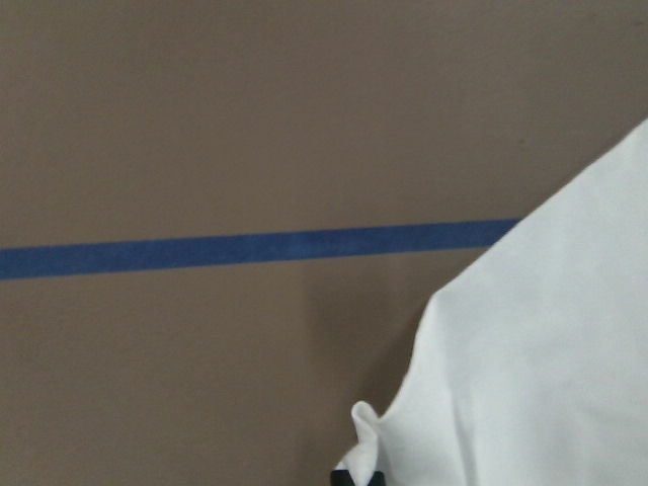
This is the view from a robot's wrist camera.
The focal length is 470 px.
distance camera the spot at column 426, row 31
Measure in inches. 6.9
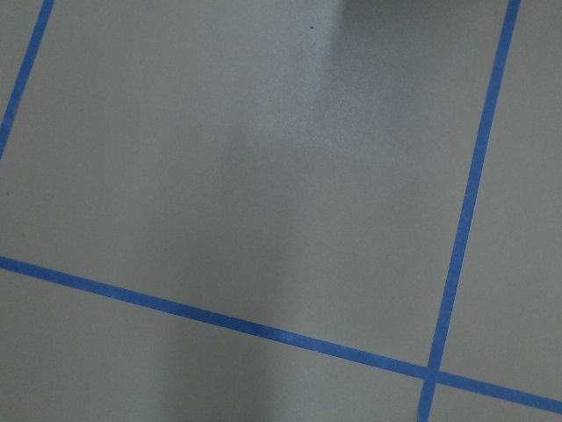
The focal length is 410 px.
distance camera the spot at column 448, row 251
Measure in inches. 13.2
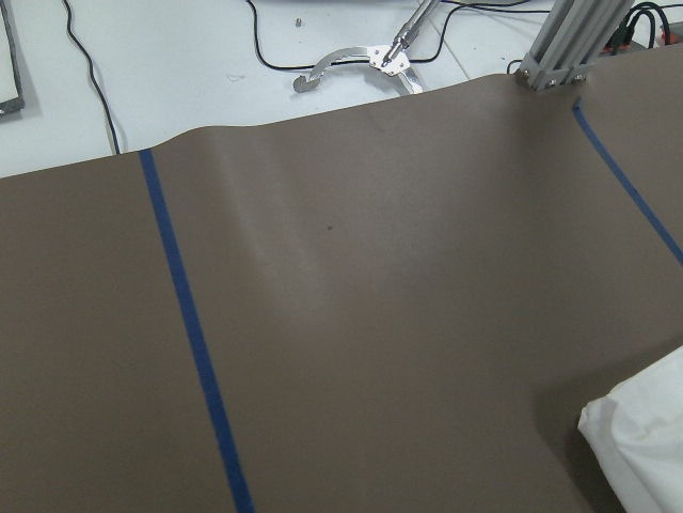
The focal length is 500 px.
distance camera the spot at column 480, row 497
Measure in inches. 12.4
